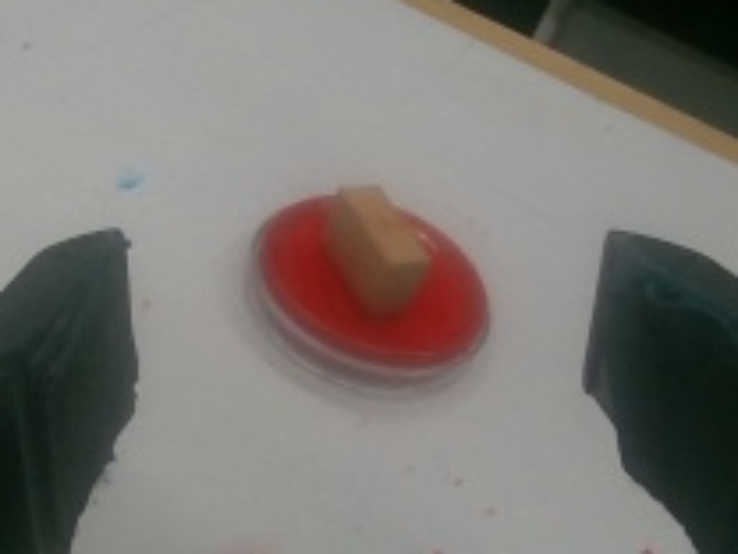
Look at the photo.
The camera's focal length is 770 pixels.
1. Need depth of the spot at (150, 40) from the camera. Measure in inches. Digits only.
13.5
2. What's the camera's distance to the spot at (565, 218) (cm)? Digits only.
34.5
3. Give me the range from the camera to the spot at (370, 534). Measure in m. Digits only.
0.199
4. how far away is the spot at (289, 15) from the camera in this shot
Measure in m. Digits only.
0.410
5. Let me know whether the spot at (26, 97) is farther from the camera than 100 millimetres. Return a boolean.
True
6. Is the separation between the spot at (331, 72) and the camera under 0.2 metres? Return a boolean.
False
